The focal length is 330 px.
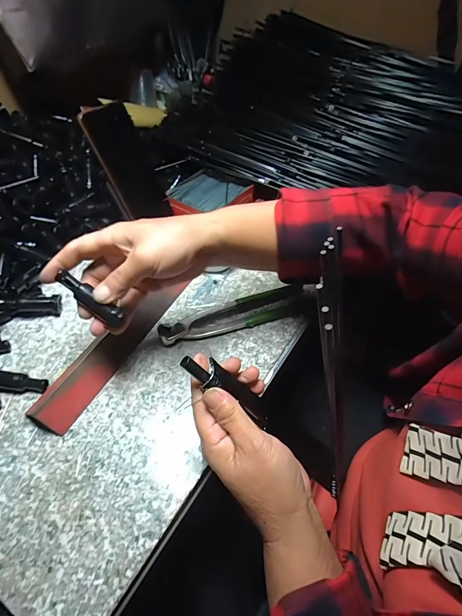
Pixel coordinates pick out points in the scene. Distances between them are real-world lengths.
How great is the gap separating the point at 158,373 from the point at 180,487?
0.395 ft

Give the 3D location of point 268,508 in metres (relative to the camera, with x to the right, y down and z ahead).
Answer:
(0.026, 0.137, 0.219)

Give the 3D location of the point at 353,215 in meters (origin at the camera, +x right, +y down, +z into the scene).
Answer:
(0.117, -0.087, 0.308)

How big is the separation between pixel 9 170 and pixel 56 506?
1.436 feet

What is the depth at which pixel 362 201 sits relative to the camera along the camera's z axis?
0.309m

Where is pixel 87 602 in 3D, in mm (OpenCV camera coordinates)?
(-107, 221, 241)

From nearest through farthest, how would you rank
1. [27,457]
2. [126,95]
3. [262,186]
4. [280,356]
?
[27,457] → [280,356] → [262,186] → [126,95]

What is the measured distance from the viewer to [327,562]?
225 mm

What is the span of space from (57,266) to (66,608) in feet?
0.875

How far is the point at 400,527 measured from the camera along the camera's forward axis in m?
0.233

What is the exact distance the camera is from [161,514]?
27.7cm

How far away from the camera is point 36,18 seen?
0.473 metres

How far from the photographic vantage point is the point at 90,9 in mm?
512

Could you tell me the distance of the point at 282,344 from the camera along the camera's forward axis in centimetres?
39.4

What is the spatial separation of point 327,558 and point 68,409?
0.863 ft

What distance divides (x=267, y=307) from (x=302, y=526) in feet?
0.850

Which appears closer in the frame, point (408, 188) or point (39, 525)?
point (39, 525)

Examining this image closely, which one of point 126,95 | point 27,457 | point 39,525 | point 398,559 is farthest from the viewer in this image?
point 126,95

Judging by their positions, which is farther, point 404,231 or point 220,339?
point 220,339

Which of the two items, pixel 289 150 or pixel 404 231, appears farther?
pixel 289 150

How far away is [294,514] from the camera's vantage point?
0.724ft

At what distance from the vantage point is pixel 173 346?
0.390 metres

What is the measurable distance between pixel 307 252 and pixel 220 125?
375 millimetres
